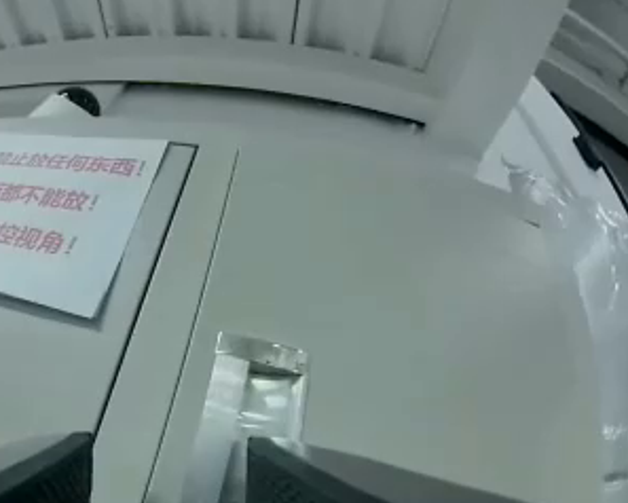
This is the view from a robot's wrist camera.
Query: How much distance lies between pixel (263, 330) and the paper notice seen at (24, 225), point to point in centimeters? Just the number.
Result: 16.9
Query: Camera-wise, the paper notice seen at (24, 225) or pixel (430, 189), which is closer?
Result: paper notice seen at (24, 225)
Query: What depth would a depth sensor at the camera report for pixel (210, 246) in centimeters? Just the number.
Result: 18.1
Query: Pixel (263, 330) and pixel (333, 288): which one is nearer to the camera?
Result: pixel (263, 330)
Query: Range to pixel (20, 180) in centimeters? Just the number.
Result: 16.6
Query: Could you check if pixel (13, 178) is closer to the camera than 7.6 cm? Answer yes or no.
Result: no
Query: What is the distance between the camera and pixel (11, 246) in centimeters? Just the number.
Result: 13.7
